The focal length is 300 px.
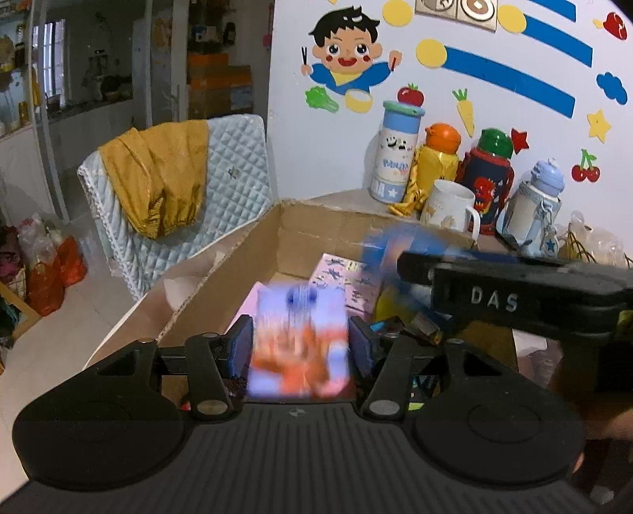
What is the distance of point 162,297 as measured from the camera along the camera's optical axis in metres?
0.30

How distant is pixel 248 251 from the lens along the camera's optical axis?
0.25 meters

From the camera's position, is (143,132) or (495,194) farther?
(495,194)

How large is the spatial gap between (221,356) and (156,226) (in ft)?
1.26

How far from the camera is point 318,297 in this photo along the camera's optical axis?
5.25 inches

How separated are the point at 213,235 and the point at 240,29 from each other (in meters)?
3.07

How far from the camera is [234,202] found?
0.60 meters

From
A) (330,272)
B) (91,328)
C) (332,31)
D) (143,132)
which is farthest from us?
(91,328)

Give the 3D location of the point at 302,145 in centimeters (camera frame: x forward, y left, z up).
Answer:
(68.6, -0.7, 25.4)

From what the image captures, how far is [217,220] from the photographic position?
0.57 m

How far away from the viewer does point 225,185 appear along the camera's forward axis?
1.869 ft

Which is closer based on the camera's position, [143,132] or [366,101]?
[143,132]

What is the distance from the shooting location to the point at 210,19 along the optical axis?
7.140 ft

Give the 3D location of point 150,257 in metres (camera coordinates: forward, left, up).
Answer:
(0.468, 0.261, -0.013)

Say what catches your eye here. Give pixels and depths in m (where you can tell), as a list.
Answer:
- white mug (451, 208): 0.419 m
- panda tin (395, 150): 0.488 m
- quilted chair (222, 197): 0.571 m
- blurred blue carton (388, 253)
- sticker sheet (348, 280)
- purple tissue pack (300, 344): 0.117 m

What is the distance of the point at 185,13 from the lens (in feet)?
6.12

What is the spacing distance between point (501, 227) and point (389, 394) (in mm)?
573

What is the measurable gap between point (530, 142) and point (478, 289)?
1.884ft
